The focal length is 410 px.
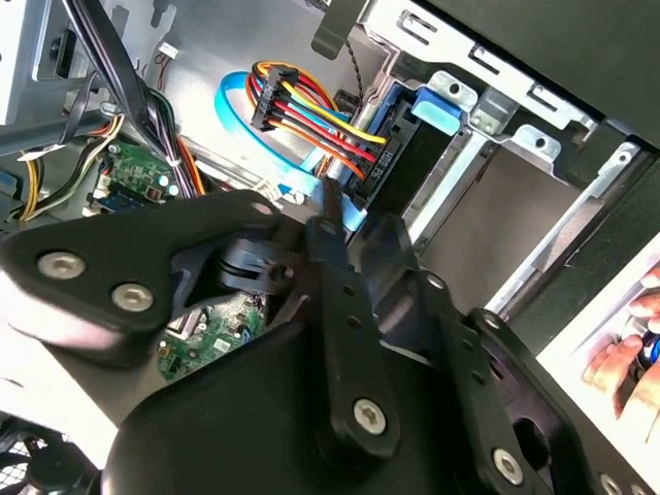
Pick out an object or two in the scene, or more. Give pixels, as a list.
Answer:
- blue flat cable (224, 106)

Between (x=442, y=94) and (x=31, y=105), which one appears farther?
(x=31, y=105)

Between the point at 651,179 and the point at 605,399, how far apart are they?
0.976 feet

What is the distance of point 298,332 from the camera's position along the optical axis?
8.4cm

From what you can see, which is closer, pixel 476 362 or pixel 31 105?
pixel 476 362

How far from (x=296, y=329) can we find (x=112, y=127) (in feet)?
0.828

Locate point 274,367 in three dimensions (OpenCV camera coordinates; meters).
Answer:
(-0.010, 0.022, 0.074)

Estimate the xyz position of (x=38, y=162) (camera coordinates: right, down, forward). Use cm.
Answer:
(-20.2, -5.8, 28.2)

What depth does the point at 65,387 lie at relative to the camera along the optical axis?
0.204ft

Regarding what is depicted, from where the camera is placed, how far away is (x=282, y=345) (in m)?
0.079

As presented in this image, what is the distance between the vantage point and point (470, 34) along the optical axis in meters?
0.120

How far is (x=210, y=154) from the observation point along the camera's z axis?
1.020 feet

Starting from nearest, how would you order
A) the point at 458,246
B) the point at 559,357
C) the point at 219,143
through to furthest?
the point at 458,246 < the point at 219,143 < the point at 559,357

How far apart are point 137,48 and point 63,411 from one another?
224 mm

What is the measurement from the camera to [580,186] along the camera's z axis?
0.138 meters

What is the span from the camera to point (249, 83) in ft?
0.520

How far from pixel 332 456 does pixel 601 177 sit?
0.130 m

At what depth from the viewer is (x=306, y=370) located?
76mm
